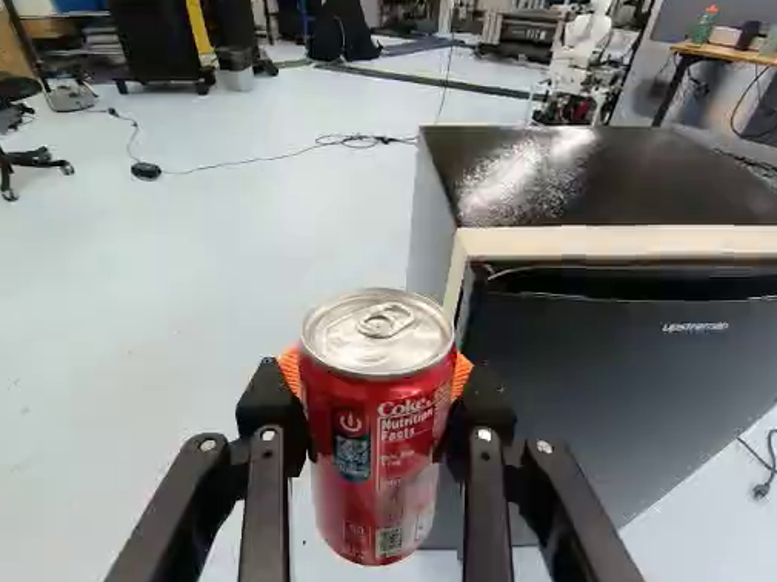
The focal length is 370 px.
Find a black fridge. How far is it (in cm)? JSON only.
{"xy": [646, 291], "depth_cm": 36.3}
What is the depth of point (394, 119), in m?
3.245
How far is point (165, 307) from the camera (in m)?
1.382
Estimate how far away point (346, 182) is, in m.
2.255
